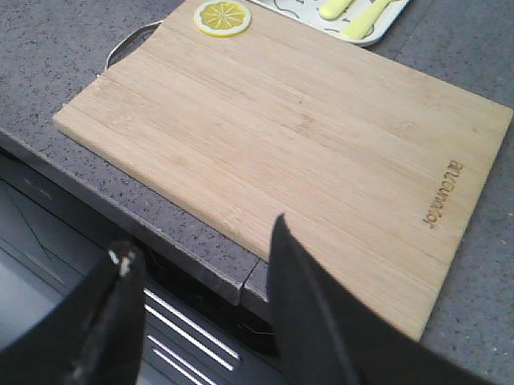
Prompt: Give your best guess for how wide the cutting board is.
a) 49.5 cm
b) 21.5 cm
c) 32.6 cm
d) 14.1 cm
Response: c) 32.6 cm

